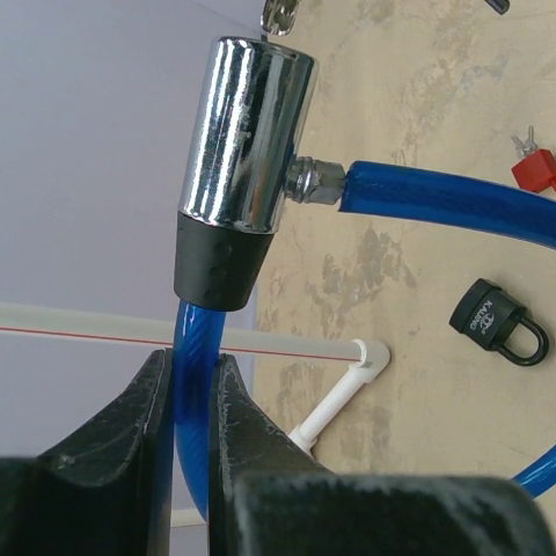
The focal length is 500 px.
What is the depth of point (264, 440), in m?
0.083
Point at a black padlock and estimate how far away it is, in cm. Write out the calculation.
Pixel: (489, 313)
Opposite edges: (488, 350), (519, 302)
Apparent size = sqrt((519 - 488)^2 + (350 - 302)^2) = 57 px
Physical size: about 5.2 cm
Distance = focal length * physical size / apparent size = 500 * 5.2 / 57 = 45.6 cm
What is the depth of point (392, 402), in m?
0.582
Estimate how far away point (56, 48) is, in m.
0.795
